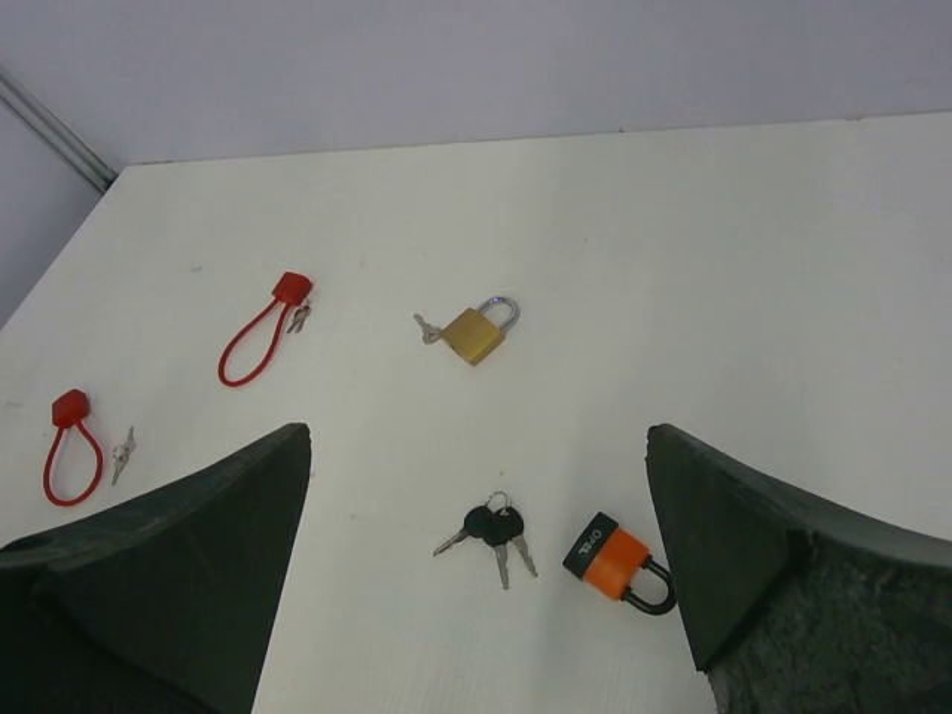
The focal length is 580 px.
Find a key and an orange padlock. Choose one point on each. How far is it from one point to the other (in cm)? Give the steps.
Key: at (473, 524), depth ≈ 44.4 cm
Orange padlock: at (606, 557), depth ≈ 38.8 cm
Difference across the image ≈ 8.9 cm
Depth difference = 44.4 - 38.8 = 5.6 cm
Total distance = √(difference across the image² + depth difference²) = √(8.9² + 5.6²) = 10.5 cm
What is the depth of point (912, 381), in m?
0.413
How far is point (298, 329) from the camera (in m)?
0.615
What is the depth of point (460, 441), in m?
0.492
